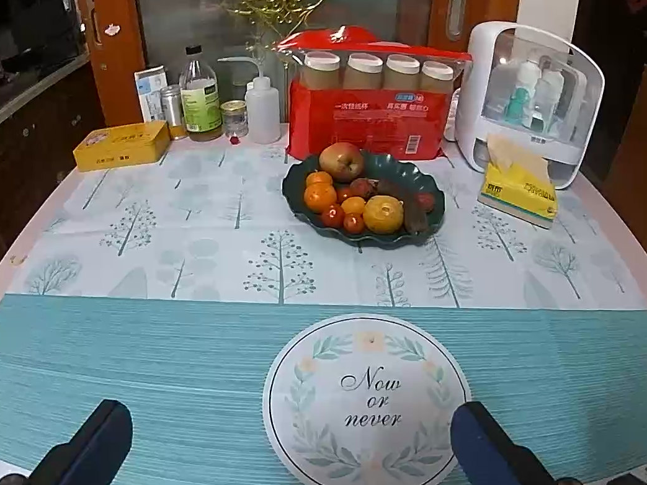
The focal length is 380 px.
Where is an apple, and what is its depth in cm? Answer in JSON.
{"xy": [342, 160], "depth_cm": 55.0}
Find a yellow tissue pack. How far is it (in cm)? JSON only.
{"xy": [519, 188], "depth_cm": 51.5}
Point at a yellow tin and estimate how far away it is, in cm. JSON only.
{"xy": [121, 144], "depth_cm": 64.2}
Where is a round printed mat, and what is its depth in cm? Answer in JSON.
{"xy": [367, 409], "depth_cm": 34.5}
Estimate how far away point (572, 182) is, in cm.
64.7
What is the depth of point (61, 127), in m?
1.541
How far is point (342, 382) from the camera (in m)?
0.365
